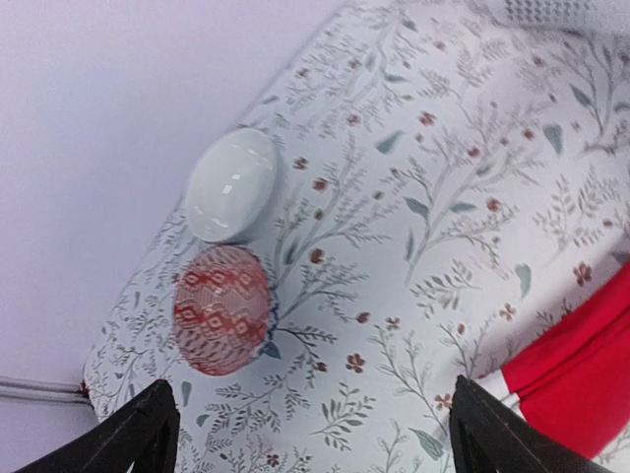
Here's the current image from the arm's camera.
If the flower-printed table cover at [449, 212] were knocked straight sideways toward the closer of the photo's left and right edges, which edge would it head for, right or left?
right
After flipping this image so left swaps with right, is the red cloth at [569, 379] on the right or left?
left
